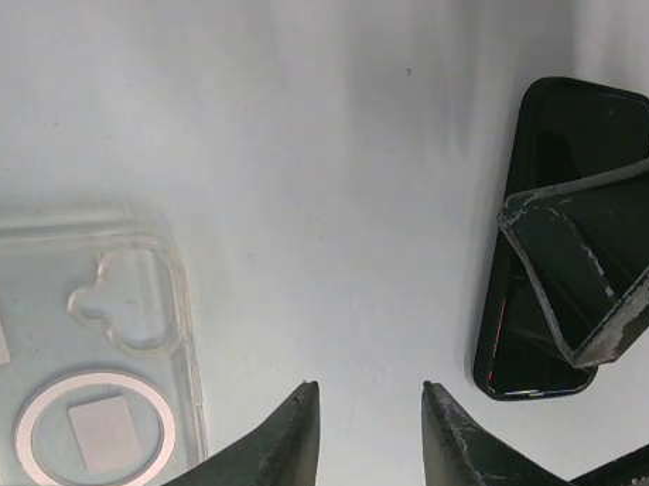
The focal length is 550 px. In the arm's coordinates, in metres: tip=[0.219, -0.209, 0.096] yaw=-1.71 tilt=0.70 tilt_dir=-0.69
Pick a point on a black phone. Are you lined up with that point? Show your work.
Black phone: pixel (580, 129)
Where the gripper would land if it went straight down: (284, 312)
Error right in the picture ≈ 0.136 m
Error up in the picture ≈ 0.070 m
Picture right, in the arm's axes = (cos(yaw), sin(yaw)) = (cos(-1.71), sin(-1.71)) = (-0.139, -0.990)
Picture up, in the arm's axes = (-sin(yaw), cos(yaw)) = (0.990, -0.139)
Move = error right × picture right + error up × picture up = 0.136 × (-0.139, -0.990) + 0.070 × (0.990, -0.139) = (0.050, -0.144) m
Target = tip + move = (0.219, -0.209) + (0.050, -0.144) = (0.269, -0.353) m
Distance to move = √(0.050² + (-0.144)²) = 0.152 m
Lined up (within 0.02 m)? 0.152 ≥ 0.02, so no
